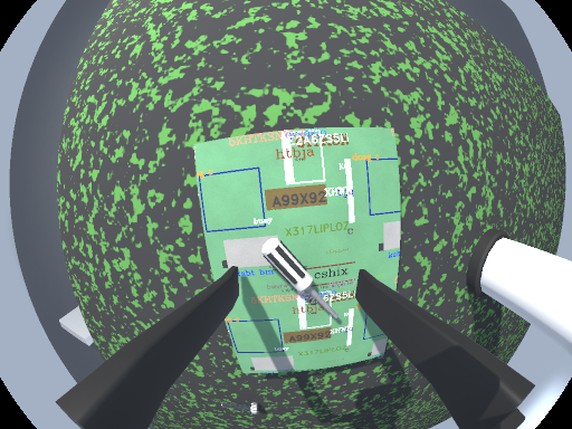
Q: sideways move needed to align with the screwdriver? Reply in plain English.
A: 0.5 cm to the left, roughly.
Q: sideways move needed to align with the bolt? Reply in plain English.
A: 7.0 cm to the left, roughly.
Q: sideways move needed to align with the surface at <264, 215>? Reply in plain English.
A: 2.3 cm to the left, roughly.
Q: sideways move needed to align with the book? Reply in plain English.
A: 1.4 cm to the right, roughly.
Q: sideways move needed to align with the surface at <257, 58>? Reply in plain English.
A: 3.3 cm to the left, roughly.
